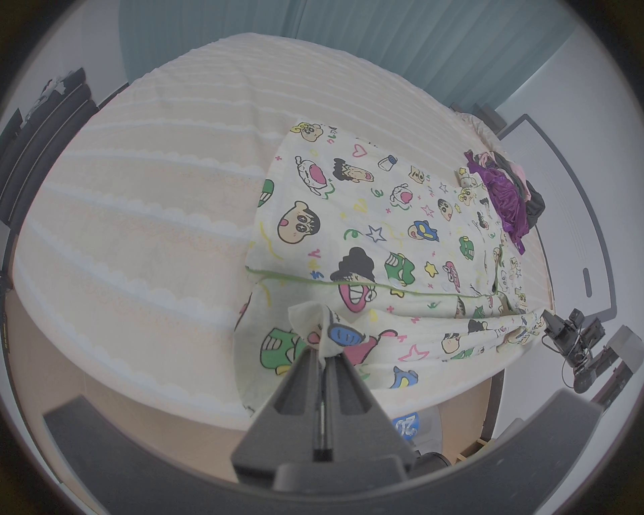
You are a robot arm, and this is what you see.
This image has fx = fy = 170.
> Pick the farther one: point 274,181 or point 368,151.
point 368,151
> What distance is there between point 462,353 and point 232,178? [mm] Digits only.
363
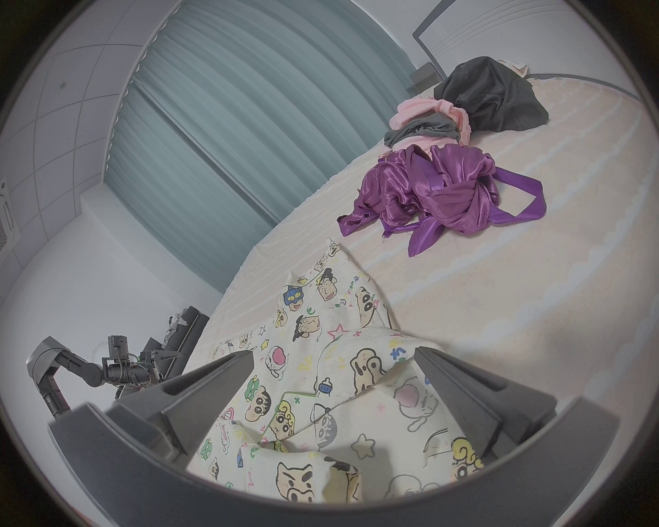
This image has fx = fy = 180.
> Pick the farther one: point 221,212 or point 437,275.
point 221,212
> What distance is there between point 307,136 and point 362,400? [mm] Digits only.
1549
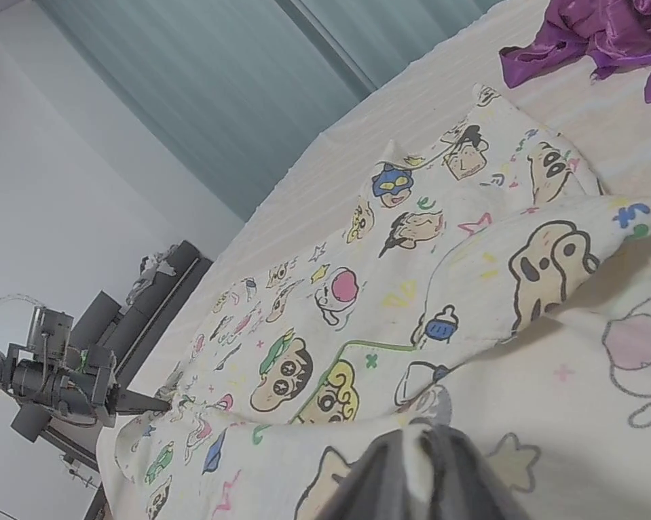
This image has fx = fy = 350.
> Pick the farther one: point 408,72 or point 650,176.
point 408,72
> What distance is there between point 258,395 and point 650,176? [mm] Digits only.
263
